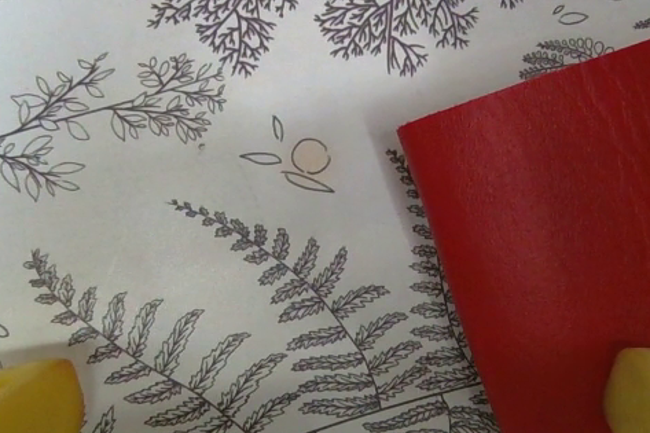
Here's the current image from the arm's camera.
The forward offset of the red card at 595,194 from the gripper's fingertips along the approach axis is 1.4 cm.
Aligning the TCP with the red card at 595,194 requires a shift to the right.
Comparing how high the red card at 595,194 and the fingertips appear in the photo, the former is higher.
